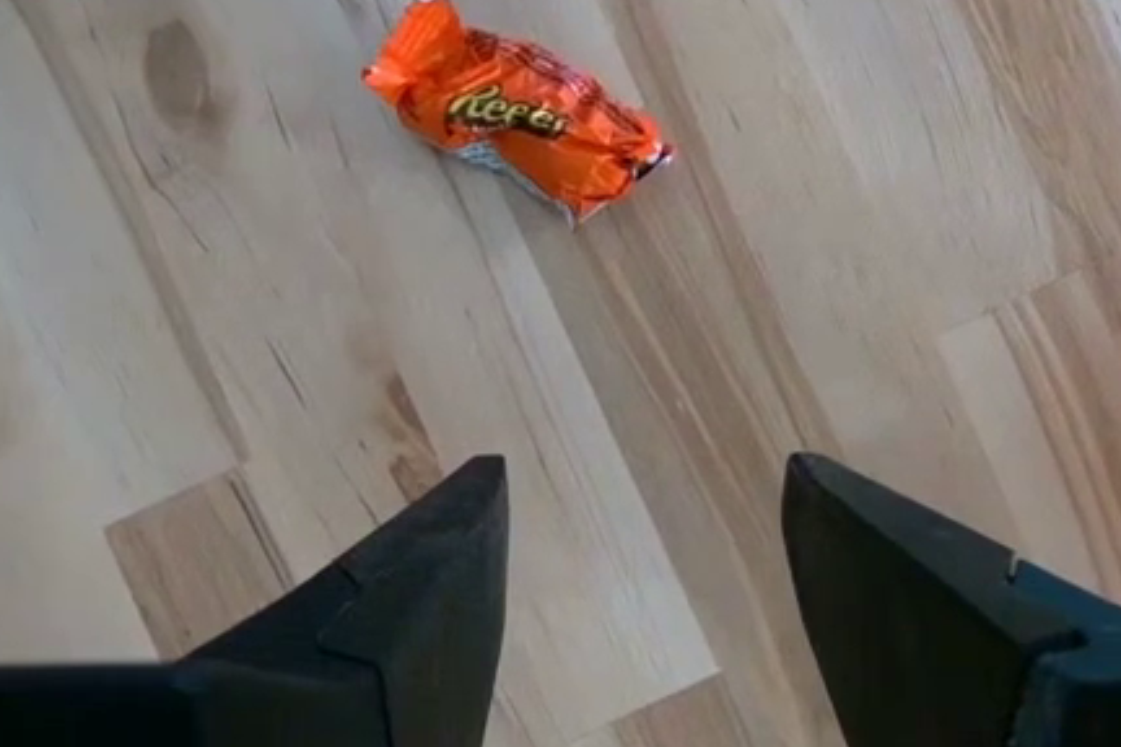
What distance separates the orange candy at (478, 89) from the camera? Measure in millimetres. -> 205
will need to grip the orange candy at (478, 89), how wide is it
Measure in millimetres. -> 31
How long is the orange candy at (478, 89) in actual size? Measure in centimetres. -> 7.0
